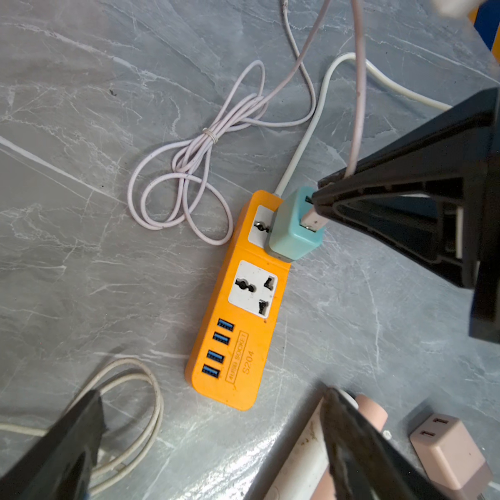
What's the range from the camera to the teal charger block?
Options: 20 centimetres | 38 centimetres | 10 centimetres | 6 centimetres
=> 20 centimetres
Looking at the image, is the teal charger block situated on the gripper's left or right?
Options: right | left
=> right
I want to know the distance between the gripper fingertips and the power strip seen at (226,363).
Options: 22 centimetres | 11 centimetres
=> 11 centimetres
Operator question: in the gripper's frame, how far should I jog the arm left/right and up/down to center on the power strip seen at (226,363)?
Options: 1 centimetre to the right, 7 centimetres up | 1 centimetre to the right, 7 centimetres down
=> 1 centimetre to the right, 7 centimetres down
